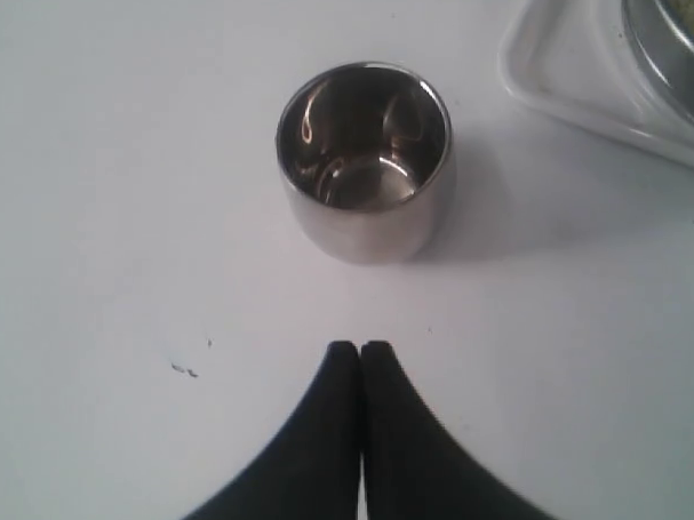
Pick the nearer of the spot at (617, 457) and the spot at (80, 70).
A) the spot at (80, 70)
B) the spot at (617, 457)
B) the spot at (617, 457)
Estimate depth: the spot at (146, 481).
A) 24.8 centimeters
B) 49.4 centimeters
A) 24.8 centimeters
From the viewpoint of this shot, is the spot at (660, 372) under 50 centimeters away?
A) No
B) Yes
B) Yes
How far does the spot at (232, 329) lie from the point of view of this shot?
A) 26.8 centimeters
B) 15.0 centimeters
A) 26.8 centimeters
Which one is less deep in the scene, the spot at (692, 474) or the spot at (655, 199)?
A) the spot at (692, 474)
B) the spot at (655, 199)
A) the spot at (692, 474)
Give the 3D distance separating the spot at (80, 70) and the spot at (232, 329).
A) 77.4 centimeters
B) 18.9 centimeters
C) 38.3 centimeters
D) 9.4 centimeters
B) 18.9 centimeters
